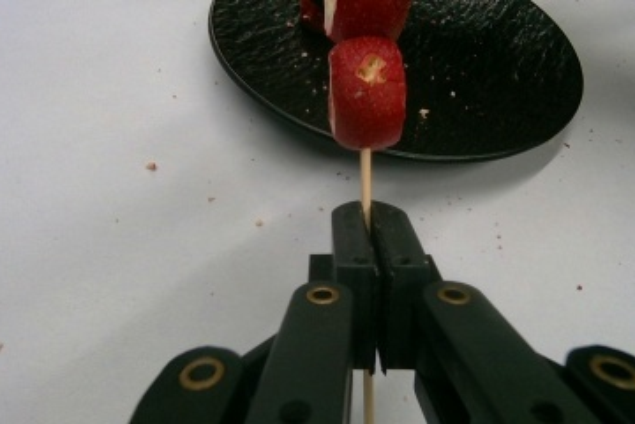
how wide would u say the red fruit slice at (366, 66) is
Report lengths in inches. Digits only.
0.7
Is it the red fruit slice at (366, 66) or the black plate that's closer to the camera?
red fruit slice
I want to know how far the thin wooden skewer at (366, 207) is from the camera. Report lengths in inches. Digits only.
4.0
